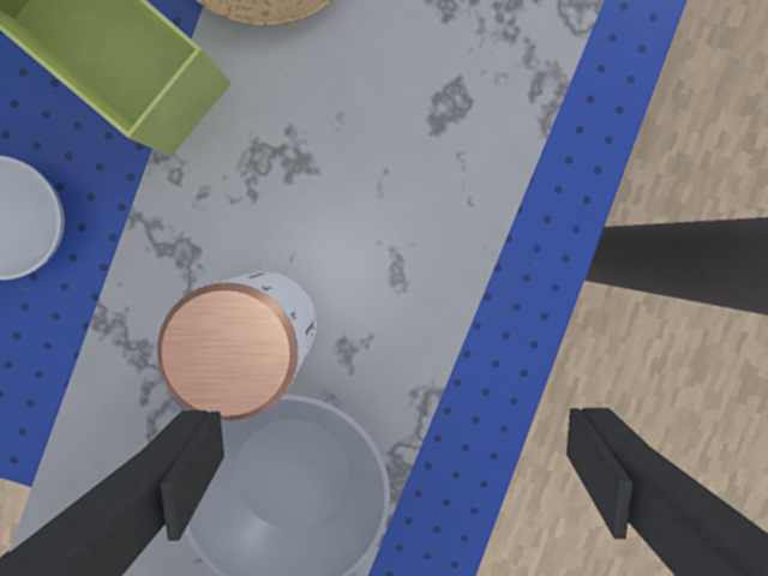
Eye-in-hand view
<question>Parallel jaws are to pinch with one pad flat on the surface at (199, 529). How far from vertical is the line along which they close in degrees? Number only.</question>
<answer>68</answer>
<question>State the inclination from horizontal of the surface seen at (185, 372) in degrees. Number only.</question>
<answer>0</answer>
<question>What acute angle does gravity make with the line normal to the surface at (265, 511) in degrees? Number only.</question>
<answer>0</answer>
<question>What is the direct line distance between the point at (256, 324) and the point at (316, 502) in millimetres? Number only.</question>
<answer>185</answer>
